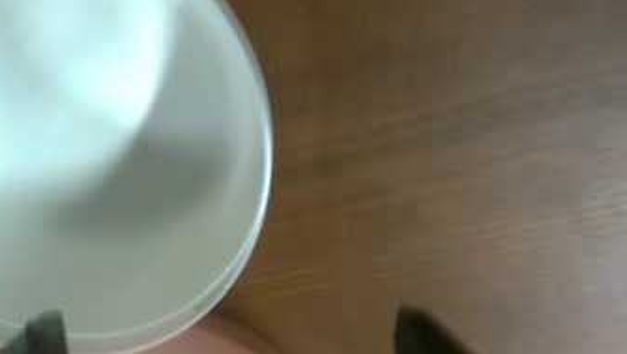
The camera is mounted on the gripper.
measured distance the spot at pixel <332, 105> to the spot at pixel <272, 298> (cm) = 7.0
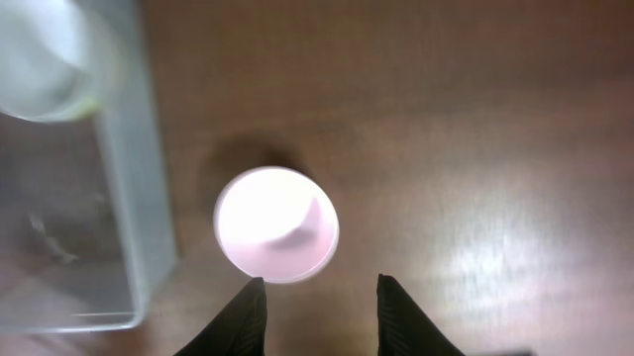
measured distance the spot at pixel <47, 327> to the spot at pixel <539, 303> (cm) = 61.5
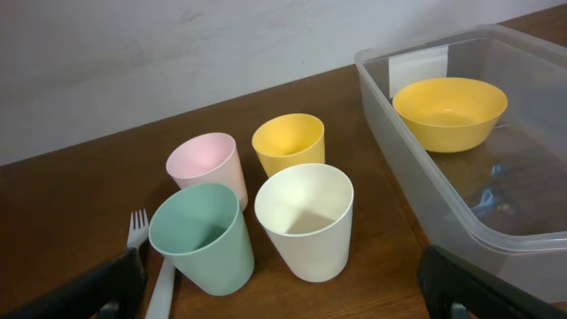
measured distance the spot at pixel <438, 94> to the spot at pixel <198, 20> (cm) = 41.7
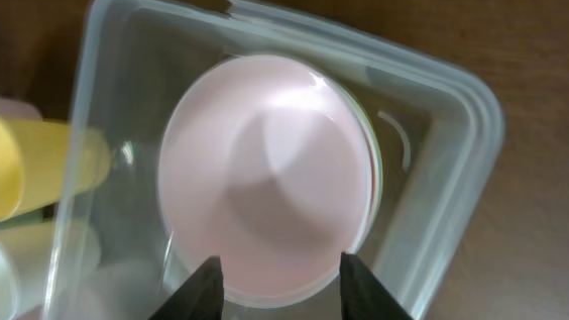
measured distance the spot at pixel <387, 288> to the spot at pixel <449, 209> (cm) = 12.9
